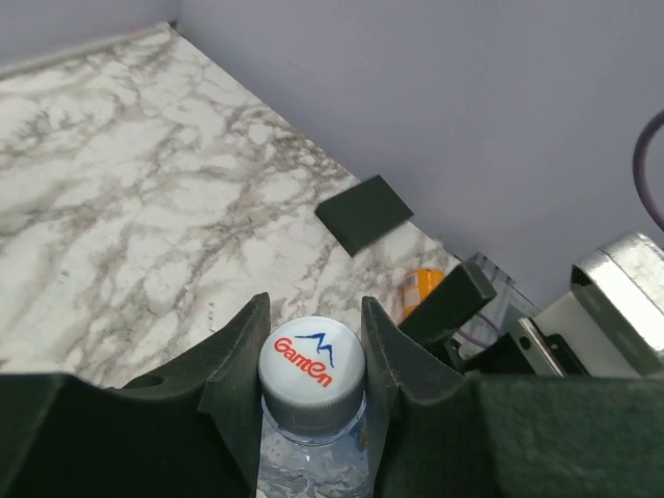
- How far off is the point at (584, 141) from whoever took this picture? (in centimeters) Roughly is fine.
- Looks like 57cm.
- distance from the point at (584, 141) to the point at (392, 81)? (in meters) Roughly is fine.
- Around 0.30m, point to point.
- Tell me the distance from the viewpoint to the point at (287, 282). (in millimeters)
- Estimated at 578mm.
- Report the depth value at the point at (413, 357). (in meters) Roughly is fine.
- It's roughly 0.09m from the lens.
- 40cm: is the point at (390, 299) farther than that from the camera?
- Yes.
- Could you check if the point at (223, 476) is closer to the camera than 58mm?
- No.
